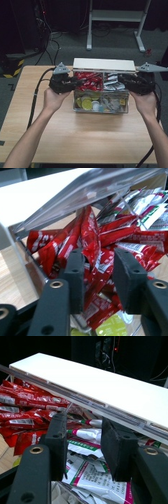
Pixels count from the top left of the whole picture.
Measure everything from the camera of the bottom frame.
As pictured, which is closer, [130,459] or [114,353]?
[130,459]

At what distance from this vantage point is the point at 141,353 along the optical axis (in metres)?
1.535

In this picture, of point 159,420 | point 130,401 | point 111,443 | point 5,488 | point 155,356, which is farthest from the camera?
point 155,356

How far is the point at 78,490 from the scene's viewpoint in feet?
0.477

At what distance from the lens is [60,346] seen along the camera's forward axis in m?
1.337

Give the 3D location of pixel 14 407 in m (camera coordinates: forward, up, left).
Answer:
(0.222, 0.019, 0.102)

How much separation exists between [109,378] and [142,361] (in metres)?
1.546

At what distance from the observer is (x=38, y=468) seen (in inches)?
2.36

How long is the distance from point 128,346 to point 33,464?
72.45 inches

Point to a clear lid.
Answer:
(121,411)

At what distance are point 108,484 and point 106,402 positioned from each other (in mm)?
81

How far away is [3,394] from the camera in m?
0.211

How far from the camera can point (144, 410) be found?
0.154 metres

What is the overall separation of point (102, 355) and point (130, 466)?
186.6 centimetres

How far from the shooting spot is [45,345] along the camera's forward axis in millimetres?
1219

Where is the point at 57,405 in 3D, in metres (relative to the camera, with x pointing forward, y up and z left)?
(0.224, 0.021, 0.039)

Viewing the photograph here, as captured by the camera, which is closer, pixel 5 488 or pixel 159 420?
pixel 5 488

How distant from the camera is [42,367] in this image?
9.07 inches
